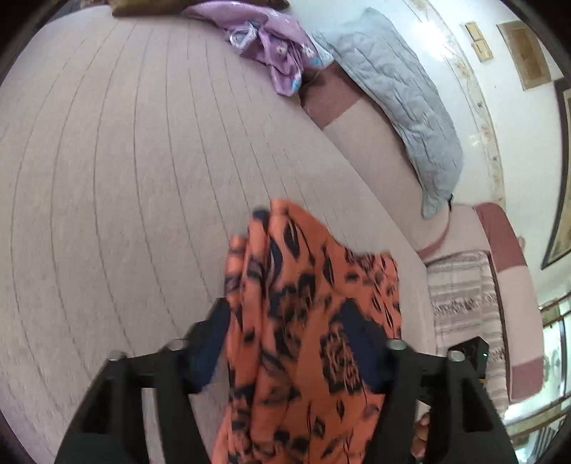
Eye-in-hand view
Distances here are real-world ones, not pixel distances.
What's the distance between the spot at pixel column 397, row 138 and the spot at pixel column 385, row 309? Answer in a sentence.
The distance from the spot at pixel column 397, row 138 to the spot at pixel column 385, row 309 is 43.9cm.

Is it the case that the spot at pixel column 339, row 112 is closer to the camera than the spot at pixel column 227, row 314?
nope

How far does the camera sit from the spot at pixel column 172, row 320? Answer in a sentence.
The camera depth at the spot at pixel column 172, row 320 is 12.2cm.

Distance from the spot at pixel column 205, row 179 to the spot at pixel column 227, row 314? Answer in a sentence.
The real-world distance between the spot at pixel column 227, row 314 and the spot at pixel column 205, row 179 is approximately 12.4cm.

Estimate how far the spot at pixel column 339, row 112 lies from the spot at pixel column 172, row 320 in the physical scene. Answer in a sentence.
A straight line from the spot at pixel column 172, row 320 to the spot at pixel column 339, row 112 would be 51.9cm long.

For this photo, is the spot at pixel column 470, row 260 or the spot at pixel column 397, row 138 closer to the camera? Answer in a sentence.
Comparing the spot at pixel column 470, row 260 with the spot at pixel column 397, row 138, the nearer to the camera is the spot at pixel column 397, row 138.

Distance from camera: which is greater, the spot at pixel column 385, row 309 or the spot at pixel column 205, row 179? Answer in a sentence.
Measured from the camera, the farther of the spot at pixel column 385, row 309 and the spot at pixel column 205, row 179 is the spot at pixel column 385, row 309.

